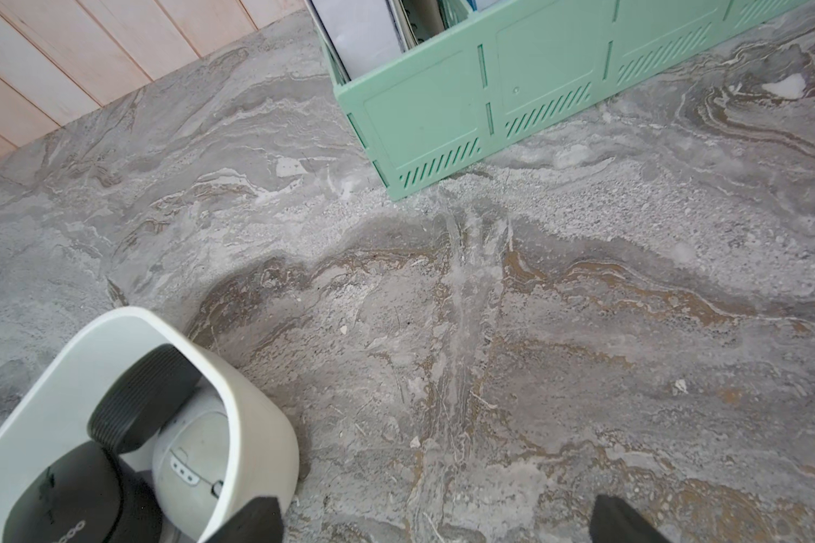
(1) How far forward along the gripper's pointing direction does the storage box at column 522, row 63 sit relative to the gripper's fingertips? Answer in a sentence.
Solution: Along where the gripper points, the separation between its tips and the storage box at column 522, row 63 is 0.191 m.
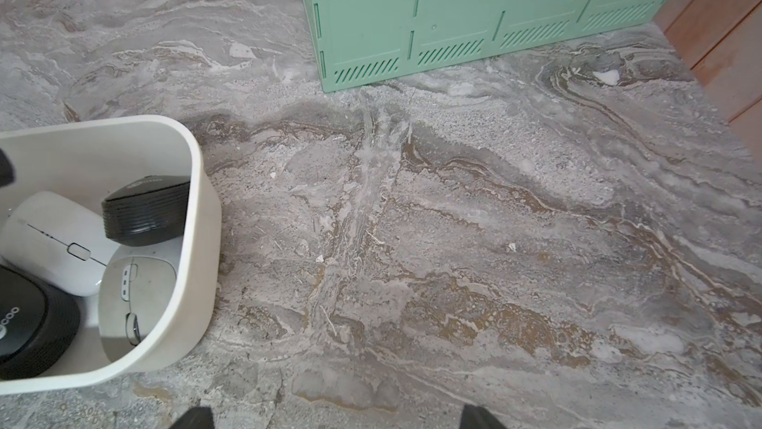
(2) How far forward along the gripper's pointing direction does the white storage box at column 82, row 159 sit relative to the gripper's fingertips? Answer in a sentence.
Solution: Along where the gripper points, the separation between its tips and the white storage box at column 82, row 159 is 0.182 m.
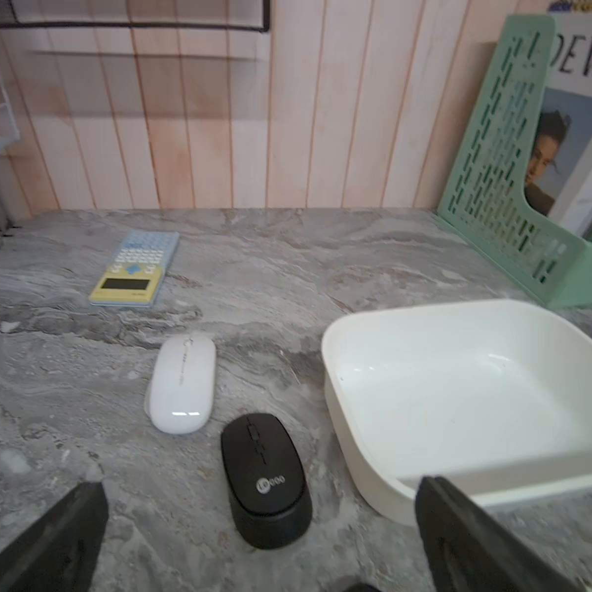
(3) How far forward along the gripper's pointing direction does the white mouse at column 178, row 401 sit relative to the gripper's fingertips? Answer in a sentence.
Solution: Along where the gripper points, the separation between its tips and the white mouse at column 178, row 401 is 0.158 m.
